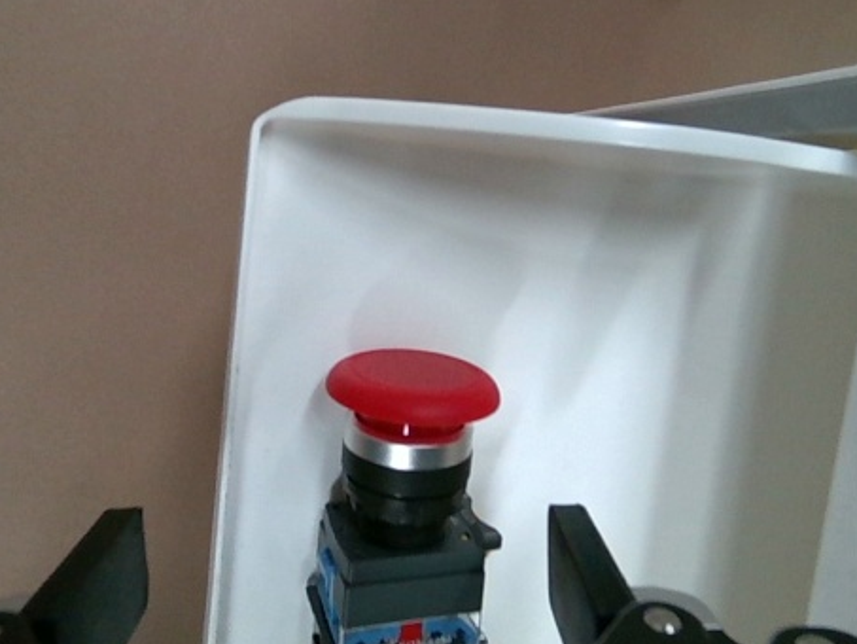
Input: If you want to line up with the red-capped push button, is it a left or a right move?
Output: right
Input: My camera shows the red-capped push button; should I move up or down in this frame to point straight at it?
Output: up
